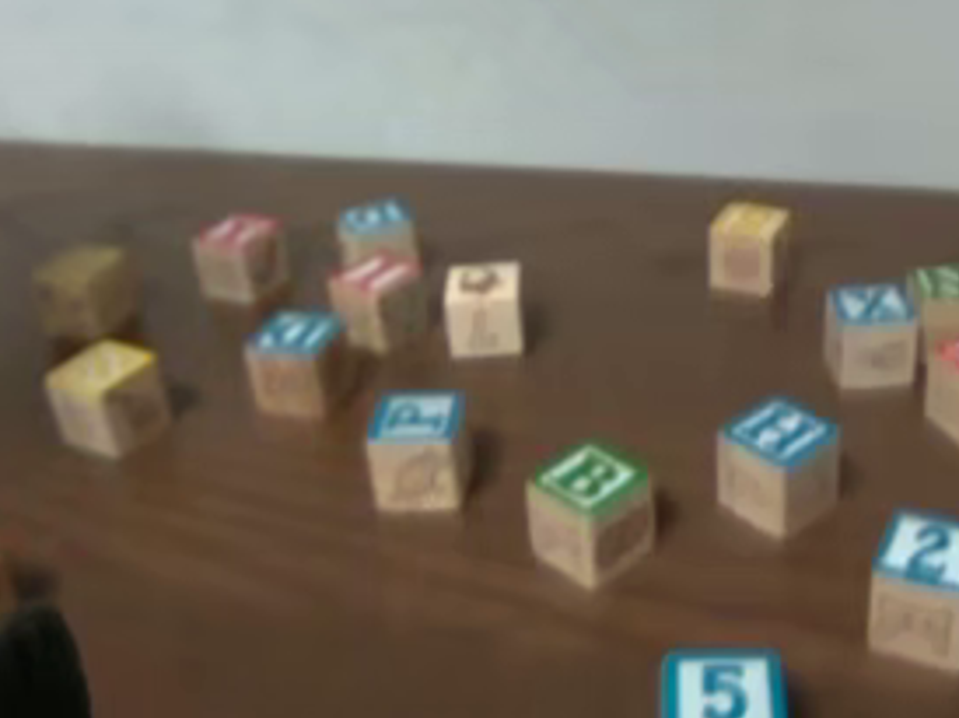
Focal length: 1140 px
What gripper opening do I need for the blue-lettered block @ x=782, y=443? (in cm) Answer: 3.9 cm.
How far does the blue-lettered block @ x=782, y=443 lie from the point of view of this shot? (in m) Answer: 0.369 m.
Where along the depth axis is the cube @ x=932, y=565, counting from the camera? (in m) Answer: 0.317 m.
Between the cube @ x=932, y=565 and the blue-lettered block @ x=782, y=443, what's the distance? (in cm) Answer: 6.8 cm.
